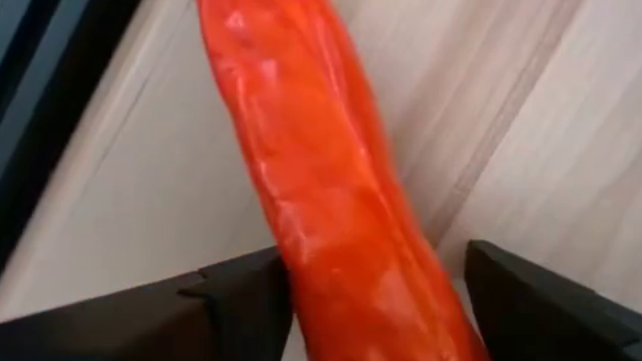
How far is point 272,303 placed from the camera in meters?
0.08

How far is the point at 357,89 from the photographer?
0.09 meters

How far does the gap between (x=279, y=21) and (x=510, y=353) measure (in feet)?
0.26

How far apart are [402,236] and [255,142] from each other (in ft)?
0.11

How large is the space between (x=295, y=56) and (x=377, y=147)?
0.02 metres

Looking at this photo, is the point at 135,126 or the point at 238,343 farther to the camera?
the point at 135,126

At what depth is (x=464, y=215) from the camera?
0.11 metres

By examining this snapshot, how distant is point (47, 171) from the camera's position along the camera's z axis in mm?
117

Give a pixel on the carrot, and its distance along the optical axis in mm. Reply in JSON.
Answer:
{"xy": [332, 218], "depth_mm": 80}

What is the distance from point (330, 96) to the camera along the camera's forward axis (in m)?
0.08

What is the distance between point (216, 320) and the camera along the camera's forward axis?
0.06m

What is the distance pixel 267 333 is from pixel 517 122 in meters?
0.08

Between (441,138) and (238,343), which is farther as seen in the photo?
(441,138)

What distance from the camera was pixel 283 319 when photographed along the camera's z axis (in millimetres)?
90

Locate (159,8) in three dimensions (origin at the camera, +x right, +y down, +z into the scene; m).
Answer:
(-0.041, -0.044, 0.113)

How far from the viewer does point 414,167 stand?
0.351 feet

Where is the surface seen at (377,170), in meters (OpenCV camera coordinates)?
(0.011, -0.002, 0.083)
